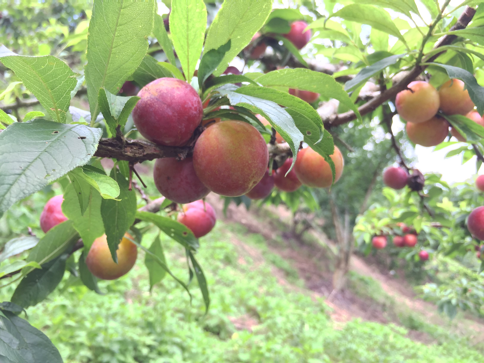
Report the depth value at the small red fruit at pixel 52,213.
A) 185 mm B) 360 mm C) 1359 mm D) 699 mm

B

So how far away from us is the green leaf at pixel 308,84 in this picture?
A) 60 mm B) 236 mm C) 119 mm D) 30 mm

B

